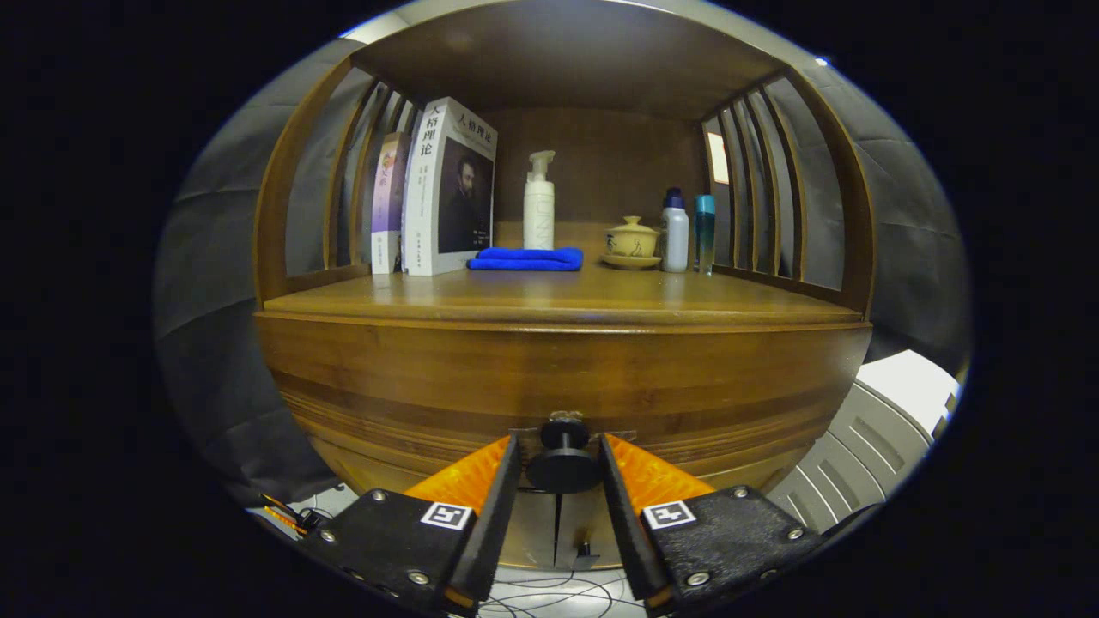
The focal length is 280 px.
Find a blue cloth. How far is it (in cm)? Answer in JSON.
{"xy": [498, 258], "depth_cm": 33.4}
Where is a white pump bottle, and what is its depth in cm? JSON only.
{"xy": [539, 187], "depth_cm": 34.4}
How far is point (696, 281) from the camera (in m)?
0.27
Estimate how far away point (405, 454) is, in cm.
16.0
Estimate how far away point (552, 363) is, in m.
0.14
